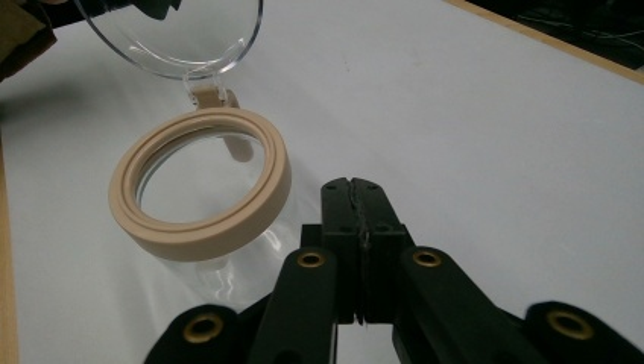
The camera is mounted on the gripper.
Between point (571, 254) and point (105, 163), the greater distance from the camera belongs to point (105, 163).
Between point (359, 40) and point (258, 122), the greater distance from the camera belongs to point (359, 40).
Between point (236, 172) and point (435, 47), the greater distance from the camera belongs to point (435, 47).
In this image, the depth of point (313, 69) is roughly 34.3 centimetres.
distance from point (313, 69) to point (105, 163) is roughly 21.2 centimetres
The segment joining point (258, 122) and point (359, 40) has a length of 25.8 centimetres.
